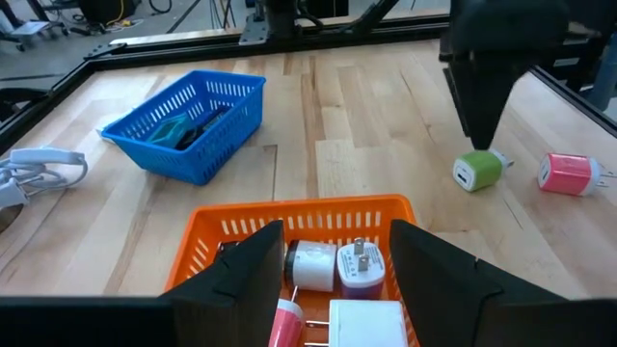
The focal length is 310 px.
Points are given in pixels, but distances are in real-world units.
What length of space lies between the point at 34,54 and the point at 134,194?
424.6 cm

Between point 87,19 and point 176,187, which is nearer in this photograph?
point 176,187

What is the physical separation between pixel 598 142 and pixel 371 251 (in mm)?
295

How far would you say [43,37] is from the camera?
364.2 centimetres

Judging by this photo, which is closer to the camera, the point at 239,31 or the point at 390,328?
the point at 390,328

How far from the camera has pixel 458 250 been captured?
0.080 metres

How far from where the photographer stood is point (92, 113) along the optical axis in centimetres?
46.1

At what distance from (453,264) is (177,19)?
167.40 inches

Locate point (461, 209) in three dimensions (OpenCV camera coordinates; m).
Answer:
(0.131, 0.029, 0.271)

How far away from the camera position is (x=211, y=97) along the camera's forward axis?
414 millimetres

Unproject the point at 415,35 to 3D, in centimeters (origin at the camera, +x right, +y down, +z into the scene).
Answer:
(18.8, -25.4, 55.8)

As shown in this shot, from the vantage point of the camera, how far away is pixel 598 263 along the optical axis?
0.223m

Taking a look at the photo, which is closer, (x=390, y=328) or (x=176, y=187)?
(x=390, y=328)

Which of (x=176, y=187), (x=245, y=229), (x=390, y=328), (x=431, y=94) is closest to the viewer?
(x=390, y=328)

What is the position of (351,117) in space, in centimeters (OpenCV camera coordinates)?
(5.0, -7.5, 39.4)

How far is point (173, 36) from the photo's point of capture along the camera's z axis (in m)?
0.665

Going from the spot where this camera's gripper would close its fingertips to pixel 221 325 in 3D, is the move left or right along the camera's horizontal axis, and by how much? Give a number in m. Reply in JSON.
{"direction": "left", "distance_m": 0.025}

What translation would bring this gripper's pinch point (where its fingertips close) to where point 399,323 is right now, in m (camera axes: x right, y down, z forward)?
(0.040, 0.064, 0.066)

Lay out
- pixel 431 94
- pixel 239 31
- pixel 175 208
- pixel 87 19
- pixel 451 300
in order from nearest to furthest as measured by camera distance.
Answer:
pixel 451 300
pixel 175 208
pixel 431 94
pixel 239 31
pixel 87 19

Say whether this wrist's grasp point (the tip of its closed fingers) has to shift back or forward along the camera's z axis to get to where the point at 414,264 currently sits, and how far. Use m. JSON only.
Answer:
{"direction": "back", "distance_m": 0.023}

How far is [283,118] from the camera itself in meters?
0.407

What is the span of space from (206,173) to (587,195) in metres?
0.351

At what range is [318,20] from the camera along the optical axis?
1.850 feet

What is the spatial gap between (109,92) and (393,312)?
0.548 metres

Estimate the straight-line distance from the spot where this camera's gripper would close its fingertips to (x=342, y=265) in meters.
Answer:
0.099

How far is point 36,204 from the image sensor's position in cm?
32.3

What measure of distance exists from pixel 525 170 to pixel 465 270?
0.949 feet
